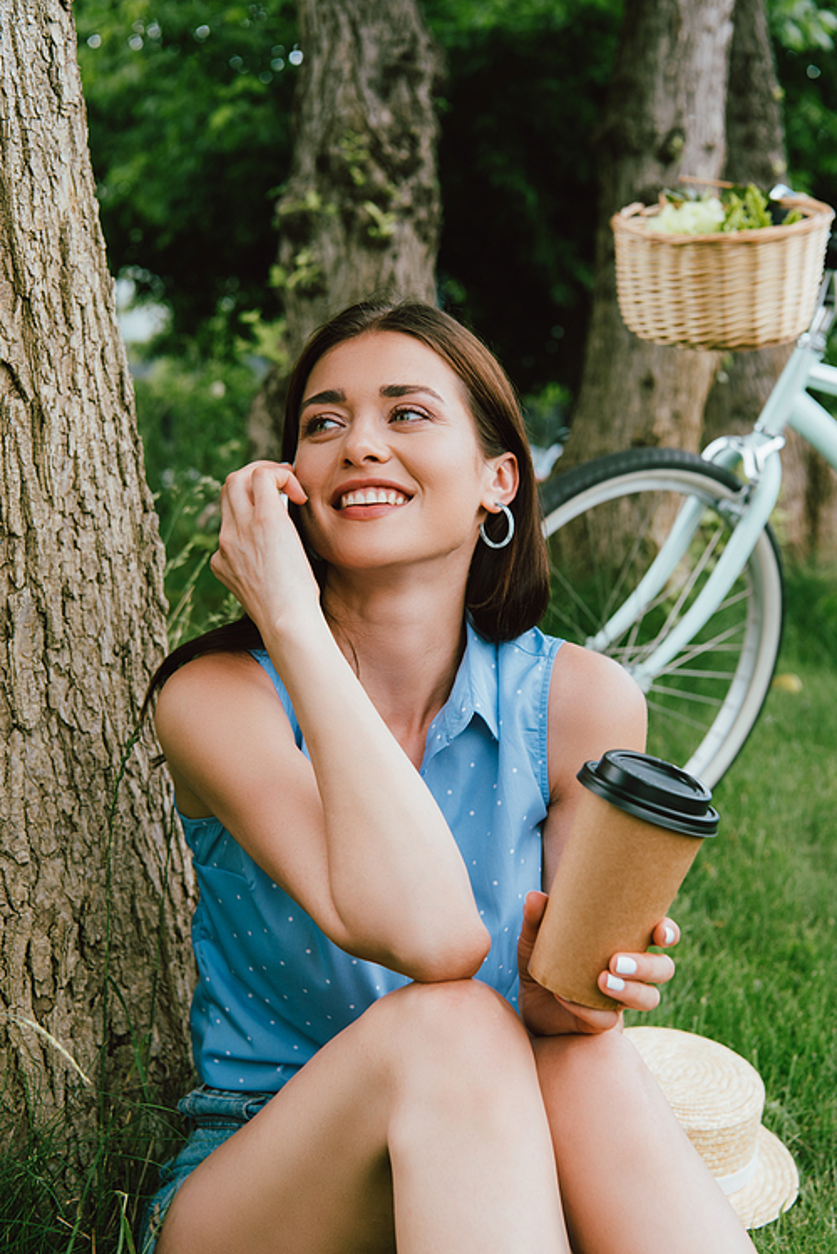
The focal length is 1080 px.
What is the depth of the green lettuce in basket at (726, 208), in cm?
256.6
